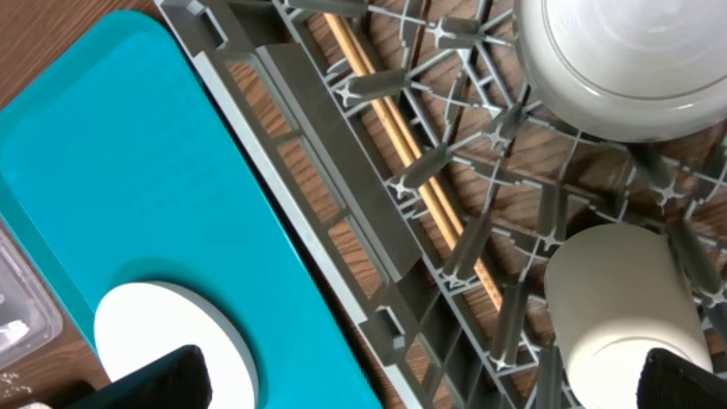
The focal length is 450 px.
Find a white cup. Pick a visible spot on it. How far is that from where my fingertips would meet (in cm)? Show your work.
Where the fingertips would meet: at (420, 372), depth ≈ 9.5 cm
White cup: at (618, 299), depth ≈ 19.0 cm
Ahead = object depth − fingertip depth = 19.0 − 9.5 = 9.5 cm
Right of the fingertips ≈ 8.4 cm
Down from the fingertips ≈ 0.5 cm
Total distance = √(ahead² + right² + down²) = √(9.5² + 8.4² + 0.5²) = 12.7 cm
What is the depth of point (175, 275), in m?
0.419
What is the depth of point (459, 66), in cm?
27.0
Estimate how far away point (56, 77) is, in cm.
37.3
